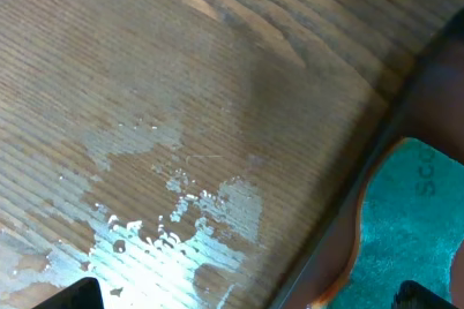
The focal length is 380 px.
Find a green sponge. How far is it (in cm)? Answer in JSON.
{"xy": [426, 201], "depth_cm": 20.6}
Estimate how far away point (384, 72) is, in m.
0.24
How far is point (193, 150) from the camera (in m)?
0.24
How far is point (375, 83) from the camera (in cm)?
23.7
